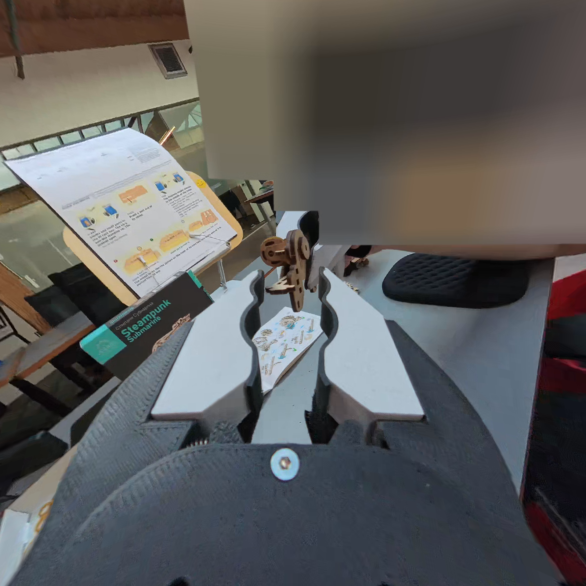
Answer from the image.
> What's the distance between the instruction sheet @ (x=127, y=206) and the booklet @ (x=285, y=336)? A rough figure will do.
Roughly 46 centimeters
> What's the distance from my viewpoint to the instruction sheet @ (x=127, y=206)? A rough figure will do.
Roughly 55 centimeters
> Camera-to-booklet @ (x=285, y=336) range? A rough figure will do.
Roughly 45 centimeters
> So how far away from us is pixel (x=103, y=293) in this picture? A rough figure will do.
Roughly 125 centimeters
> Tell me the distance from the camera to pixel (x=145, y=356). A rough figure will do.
Roughly 41 centimeters
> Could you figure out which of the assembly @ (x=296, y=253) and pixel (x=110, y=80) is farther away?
Pixel (x=110, y=80)
